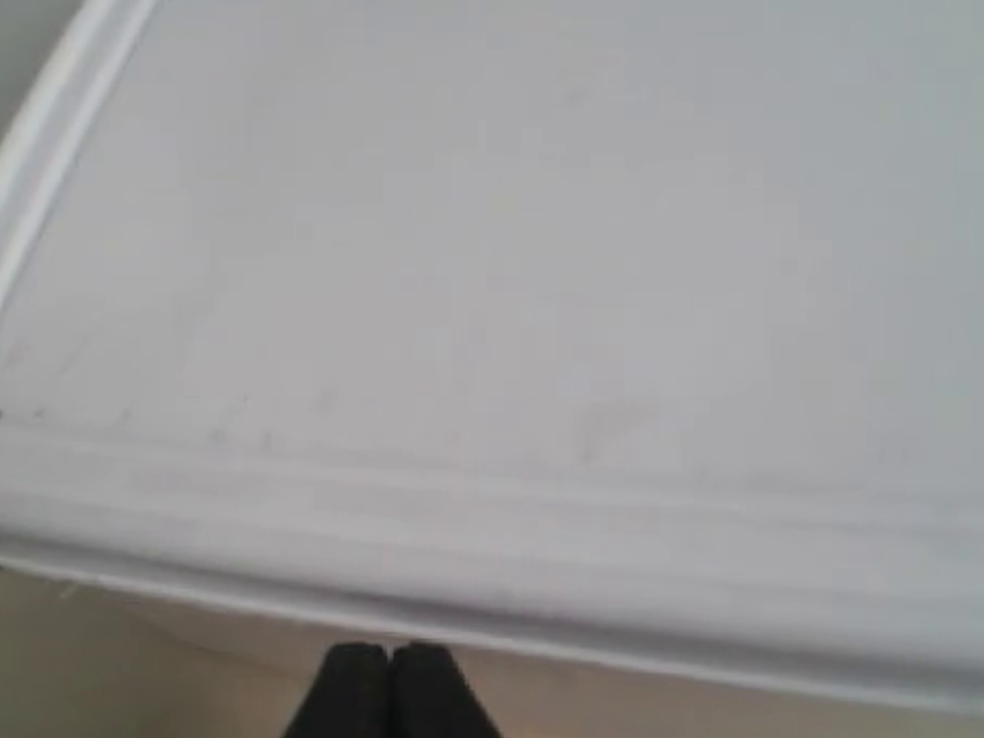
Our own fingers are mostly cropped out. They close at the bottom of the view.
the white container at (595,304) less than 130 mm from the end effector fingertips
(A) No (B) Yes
(B) Yes
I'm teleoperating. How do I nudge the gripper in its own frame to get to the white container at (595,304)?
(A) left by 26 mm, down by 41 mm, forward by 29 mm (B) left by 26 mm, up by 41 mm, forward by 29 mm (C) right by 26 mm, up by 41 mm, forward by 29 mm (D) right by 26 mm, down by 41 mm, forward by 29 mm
(C) right by 26 mm, up by 41 mm, forward by 29 mm
